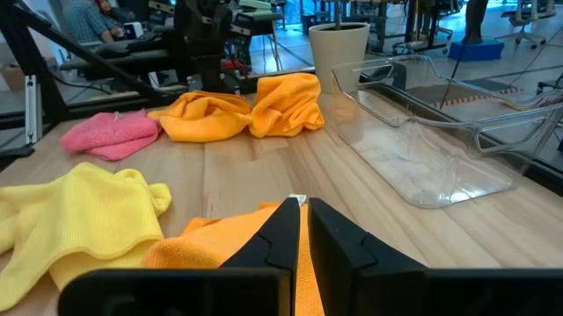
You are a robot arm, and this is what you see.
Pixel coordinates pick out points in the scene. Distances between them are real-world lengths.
Q1. What is the distance between the spot at pixel 372,226 and the spot at pixel 146,72, measured point to point? Reply in plain English.
A1. The vector from the spot at pixel 372,226 to the spot at pixel 146,72 has a length of 1112 mm.

Q2. The spot at pixel 272,121 — depth? Reply in plain English.
A2. The estimated depth of the spot at pixel 272,121 from the camera is 486 mm.

Q3. Which one is farther, camera-wise: the spot at pixel 146,72 or the spot at pixel 372,226? Reply in plain English.
A3. Comparing the spot at pixel 146,72 with the spot at pixel 372,226, the object at greater depth is the spot at pixel 146,72.

Q4. The spot at pixel 53,216 and the spot at pixel 387,18: which is further from the camera? Reply in plain English.
A4. In this photo, of the spot at pixel 53,216 and the spot at pixel 387,18, the more distant one is the spot at pixel 387,18.

